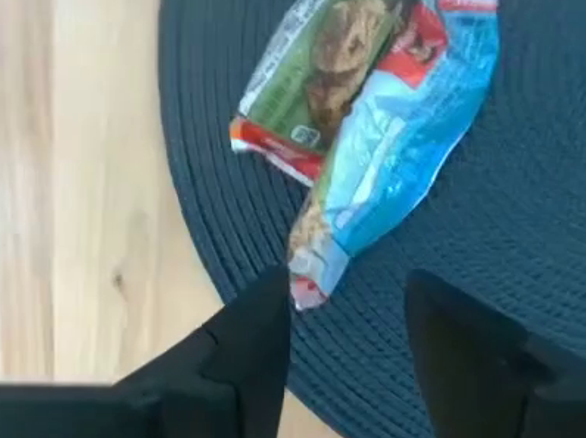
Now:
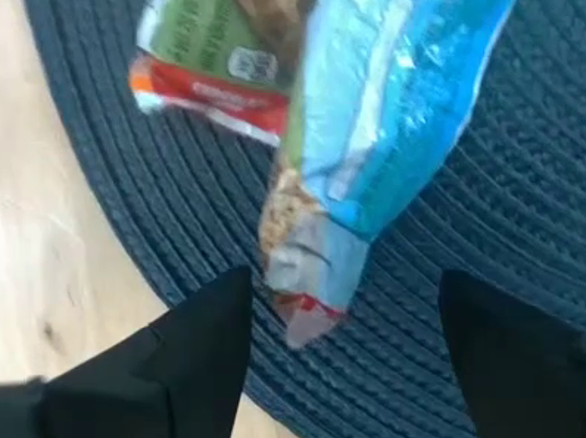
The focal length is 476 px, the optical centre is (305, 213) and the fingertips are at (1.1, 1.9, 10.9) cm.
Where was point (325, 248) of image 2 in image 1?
[326, 255]
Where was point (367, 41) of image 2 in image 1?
[375, 140]
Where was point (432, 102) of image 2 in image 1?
[406, 181]
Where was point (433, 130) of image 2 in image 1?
[403, 197]
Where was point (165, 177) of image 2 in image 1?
[228, 189]
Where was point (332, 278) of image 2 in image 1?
[326, 273]
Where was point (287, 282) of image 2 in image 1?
[302, 270]
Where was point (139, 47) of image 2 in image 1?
[238, 111]
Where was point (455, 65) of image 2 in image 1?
[424, 160]
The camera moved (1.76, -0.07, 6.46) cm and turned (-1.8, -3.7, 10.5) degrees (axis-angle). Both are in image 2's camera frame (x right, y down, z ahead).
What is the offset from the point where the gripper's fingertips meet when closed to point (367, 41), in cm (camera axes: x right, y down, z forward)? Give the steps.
Match in image 1: (375, 140)
Lens distortion: small
Corrected for the turn = (375, 140) rotated by (1.8, 3.7, -10.5) degrees = (391, 109)
Shift in y = 109 - 41 = 68 px
Pixels from centre = 109 - 213 = -104 px
Depth = (focal length × move down - pixels from centre × move ahead) / shift = (476 × (-0.07) - (-104) × 6.46) / 68 = (-33.32 - (-671.84)) / 68 = 638.52 / 68 = 9.4 cm
Right of the camera = (x - centre x) × depth / focal length = (367 - 305) × 9.4 / 476 = 1.2 cm
Down from the camera = (y - centre y) × depth / focal length = (41 - 213) × 9.4 / 476 = -3.4 cm
Offset = (right, down, depth) - fingertips = (1.2, -3.4, 9.4) - (1.1, 1.9, 10.9) = (0.1, -5.3, -1.5) cm
Would the fingertips close on that exact spot? no
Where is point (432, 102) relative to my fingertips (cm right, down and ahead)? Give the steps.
Match in image 1: (406, 181)
Lens distortion: small
Corrected for the turn = (406, 181) rotated by (1.8, 3.7, -10.5) degrees = (430, 144)
Shift in y = 144 - 102 = 42 px
Pixels from centre = 144 - 213 = -69 px
Depth = (focal length × move down - pixels from centre × move ahead) / shift = (476 × (-0.07) - (-69) × 6.46) / 42 = (-33.32 - (-445.74)) / 42 = 412.42 / 42 = 9.8 cm
Right of the camera = (x - centre x) × depth / focal length = (432 - 305) × 9.8 / 476 = 2.6 cm
Down from the camera = (y - centre y) × depth / focal length = (102 - 213) × 9.8 / 476 = -2.3 cm
Offset = (right, down, depth) - fingertips = (2.6, -2.3, 9.8) - (1.1, 1.9, 10.9) = (1.5, -4.2, -1.1) cm
Would the fingertips close on that exact spot? no
